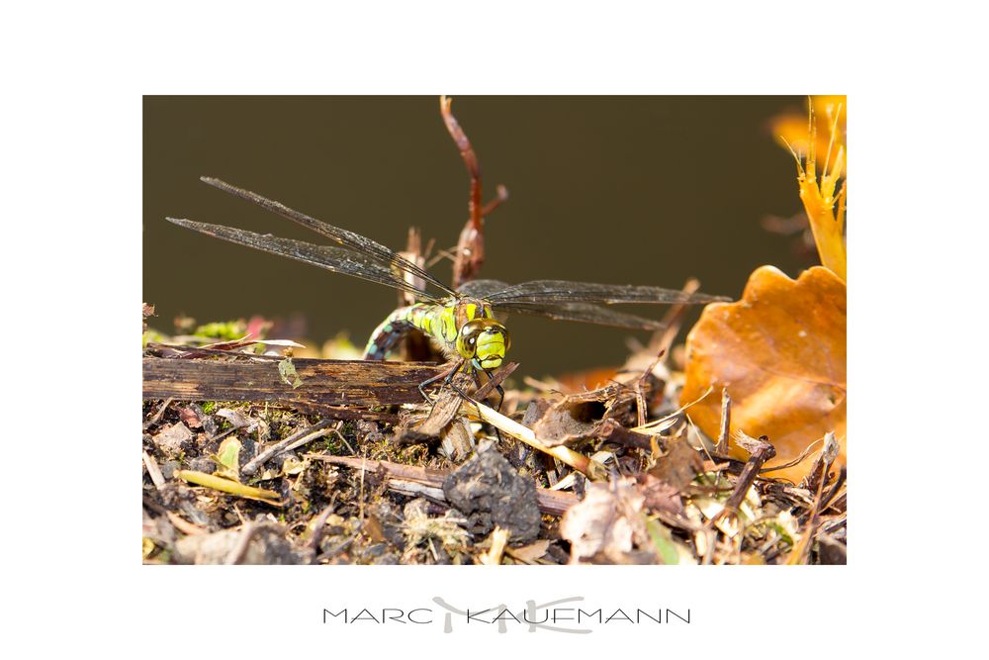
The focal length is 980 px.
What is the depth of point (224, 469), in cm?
14.9
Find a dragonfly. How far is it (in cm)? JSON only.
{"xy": [443, 303], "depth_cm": 19.7}
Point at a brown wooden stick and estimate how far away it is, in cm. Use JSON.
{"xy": [277, 390], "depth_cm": 15.8}
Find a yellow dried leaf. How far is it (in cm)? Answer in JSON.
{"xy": [773, 361], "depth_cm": 18.0}
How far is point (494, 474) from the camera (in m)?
0.14
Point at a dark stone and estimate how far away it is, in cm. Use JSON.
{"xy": [494, 497], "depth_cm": 14.3}
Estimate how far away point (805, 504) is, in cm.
15.0
